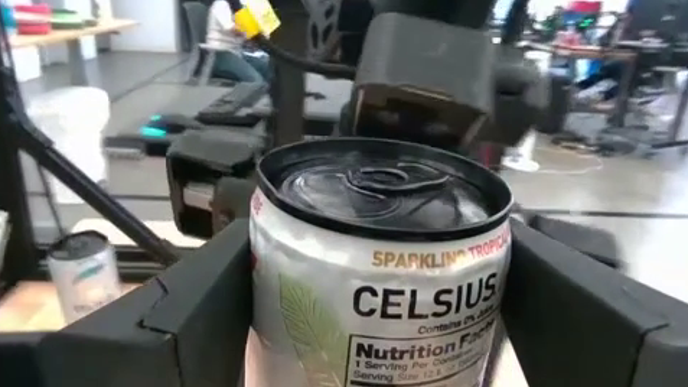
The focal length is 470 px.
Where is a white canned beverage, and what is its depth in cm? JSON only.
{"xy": [382, 240], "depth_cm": 7.6}
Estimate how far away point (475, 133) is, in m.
0.170
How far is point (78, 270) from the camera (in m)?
0.439
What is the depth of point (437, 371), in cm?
8.2
